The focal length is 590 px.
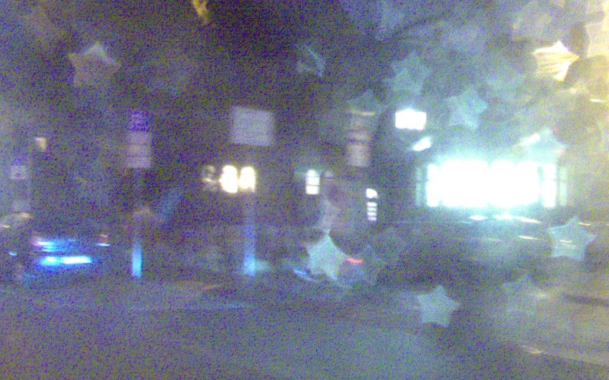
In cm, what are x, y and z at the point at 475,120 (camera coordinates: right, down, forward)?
(1030, -404, 3461)

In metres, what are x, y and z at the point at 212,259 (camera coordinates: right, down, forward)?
(-2.01, 1.50, 13.43)

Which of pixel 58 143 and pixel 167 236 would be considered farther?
pixel 58 143

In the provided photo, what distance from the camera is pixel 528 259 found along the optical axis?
1331cm

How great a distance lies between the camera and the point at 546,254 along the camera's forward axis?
13.6m

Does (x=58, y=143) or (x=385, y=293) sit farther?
(x=58, y=143)

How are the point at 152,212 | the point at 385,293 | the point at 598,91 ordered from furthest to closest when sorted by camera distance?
1. the point at 598,91
2. the point at 152,212
3. the point at 385,293

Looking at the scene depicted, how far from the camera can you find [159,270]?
48.1ft

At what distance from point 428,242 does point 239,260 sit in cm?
685

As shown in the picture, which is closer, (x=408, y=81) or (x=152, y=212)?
(x=152, y=212)

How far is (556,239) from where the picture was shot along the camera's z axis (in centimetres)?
1422

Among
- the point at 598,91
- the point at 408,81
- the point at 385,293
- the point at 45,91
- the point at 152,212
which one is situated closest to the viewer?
the point at 385,293

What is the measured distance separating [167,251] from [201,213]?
14083mm

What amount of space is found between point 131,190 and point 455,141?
19011 mm

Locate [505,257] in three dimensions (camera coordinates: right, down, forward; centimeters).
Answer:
(450, 147, 1272)

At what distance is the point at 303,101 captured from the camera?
18.8 metres

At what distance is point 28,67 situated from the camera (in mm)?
37099

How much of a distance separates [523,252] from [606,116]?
34.6 meters

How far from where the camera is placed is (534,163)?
3103 cm

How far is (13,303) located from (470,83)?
117 ft

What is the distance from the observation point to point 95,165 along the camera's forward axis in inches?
1189

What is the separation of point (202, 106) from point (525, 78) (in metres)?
24.4

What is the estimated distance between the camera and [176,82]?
104 ft
